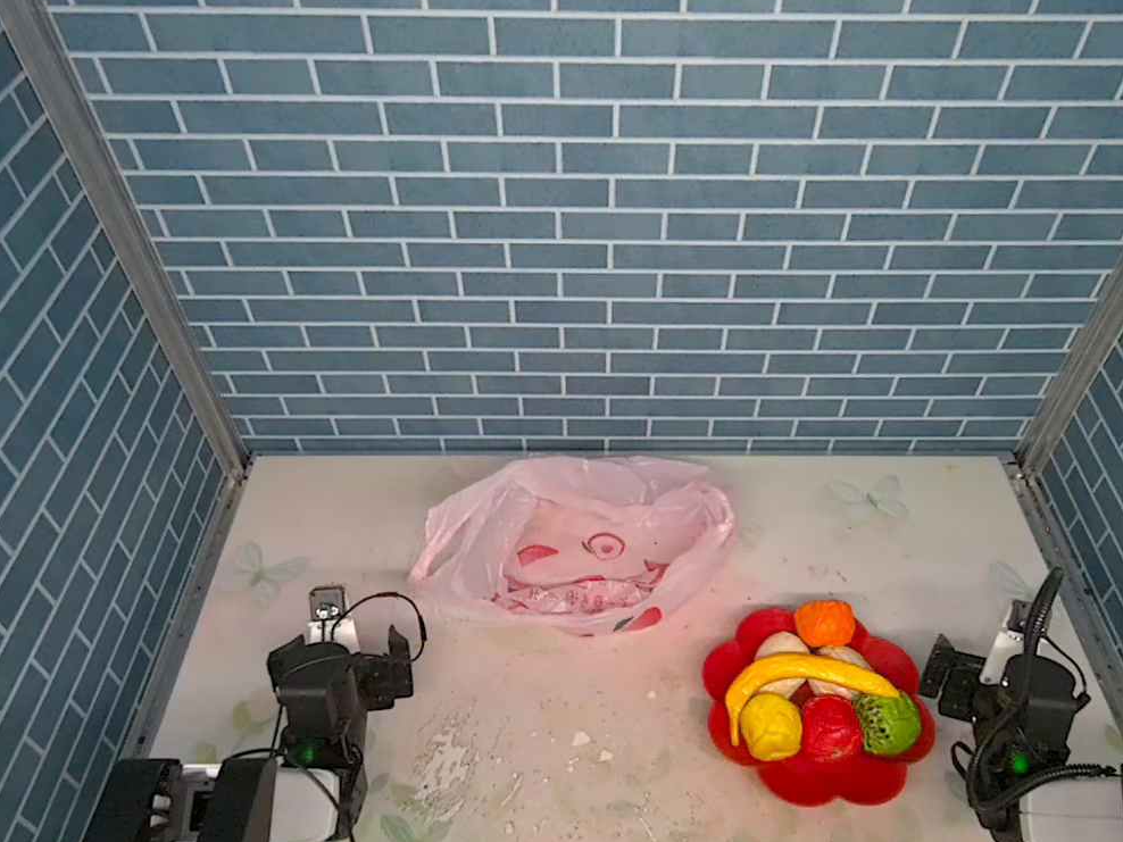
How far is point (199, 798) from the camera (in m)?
0.521
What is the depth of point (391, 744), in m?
0.947
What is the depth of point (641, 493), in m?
1.088
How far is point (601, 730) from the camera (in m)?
0.960
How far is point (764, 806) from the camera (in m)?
0.899
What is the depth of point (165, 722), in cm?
96.6
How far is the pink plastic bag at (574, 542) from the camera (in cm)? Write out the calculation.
Edge pixels: (570, 632), (579, 453)
Physical size: about 21.6 cm
Apparent size = sqrt((579 - 570)^2 + (632 - 453)^2) = 179 px
Focal length: about 840 px
Depth = focal length * physical size / apparent size = 840 * 21.6 / 179 = 101.4 cm
